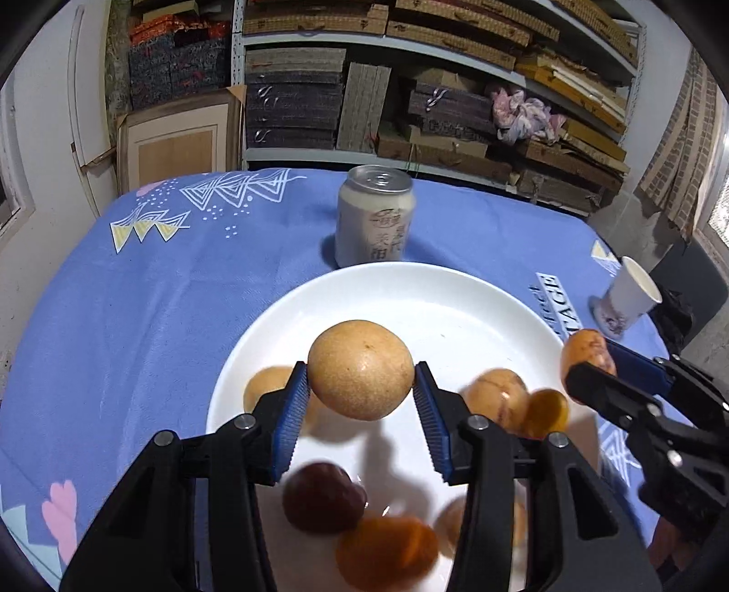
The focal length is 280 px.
The z-distance from the camera to the white plate at (433, 292) is 22.1 centimetres.
The distance between the lens and the blue tablecloth at (159, 296) is 20.9 centimetres.
The round tan fruit at (360, 369) is approximately 4.3 centimetres in width.
Checking the round tan fruit at (360, 369) against the pale drink can at (375, 216), the one with less depth is the round tan fruit.
